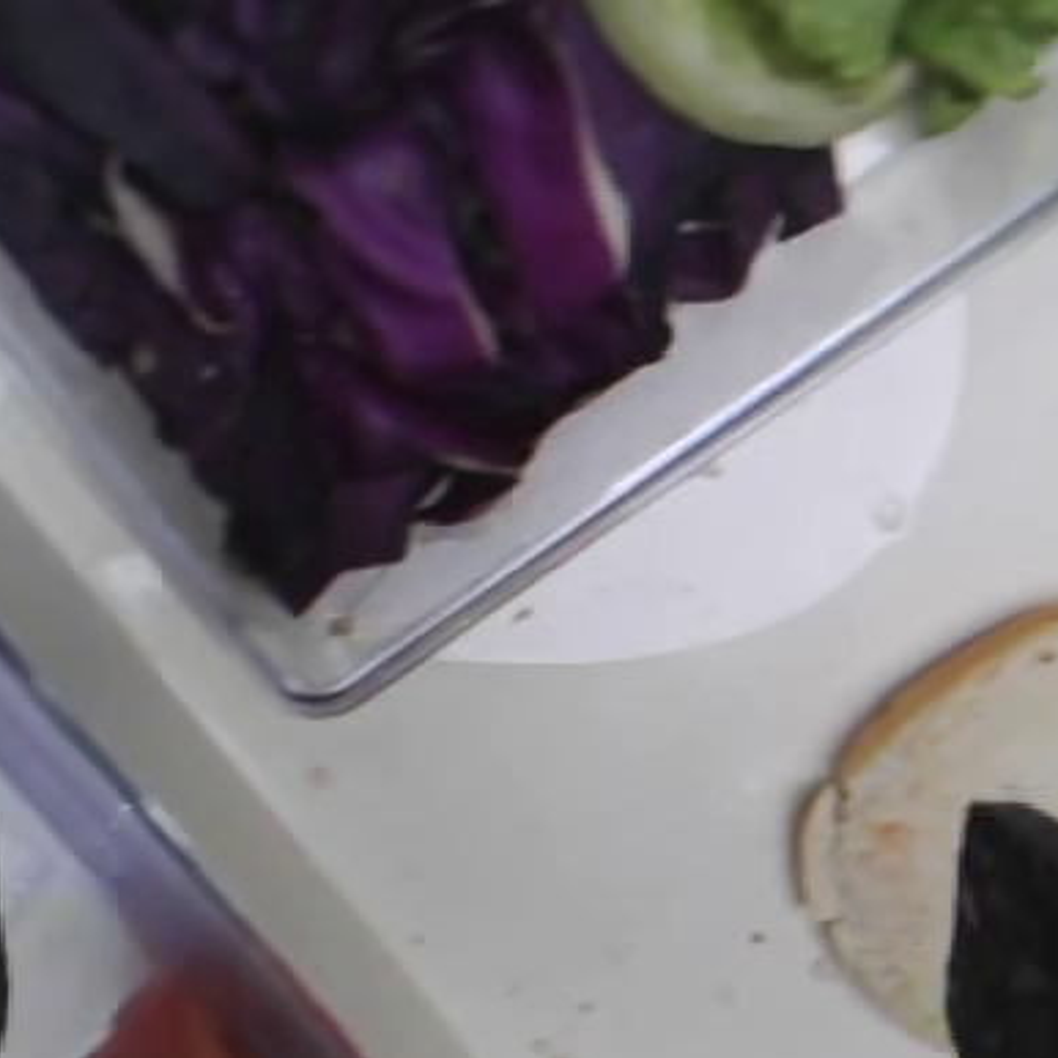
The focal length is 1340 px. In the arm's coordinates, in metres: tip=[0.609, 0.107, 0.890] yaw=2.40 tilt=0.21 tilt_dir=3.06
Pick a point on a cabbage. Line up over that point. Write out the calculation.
Cabbage: pixel (330, 261)
Spot straight below the gripper: (368, 621)
Offset right in the picture ≈ -0.006 m
Offset up in the picture ≈ 0.057 m
Picture right, in the arm's axes = (cos(yaw), sin(yaw)) = (cos(2.40), sin(2.40)) = (-0.737, 0.675)
Picture up, in the arm's axes = (-sin(yaw), cos(yaw)) = (-0.675, -0.737)
Move = offset right · picture right + offset up · picture up = -0.006 · (-0.737, 0.675) + 0.057 · (-0.675, -0.737) = (-0.034, -0.046) m
Target = tip + move = (0.609, 0.107) + (-0.034, -0.046) = (0.575, 0.061) m
Distance to move = √((-0.034)² + (-0.046)²) = 0.057 m
Lined up before the move (within 0.02 m)? 0.057 ≥ 0.02, so no
